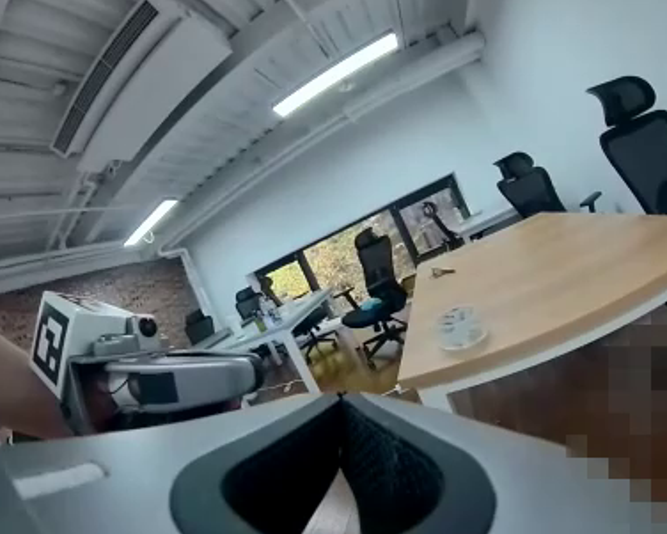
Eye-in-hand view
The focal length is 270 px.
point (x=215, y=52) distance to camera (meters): 1.44
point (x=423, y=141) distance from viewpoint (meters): 2.97
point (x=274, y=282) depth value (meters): 4.21
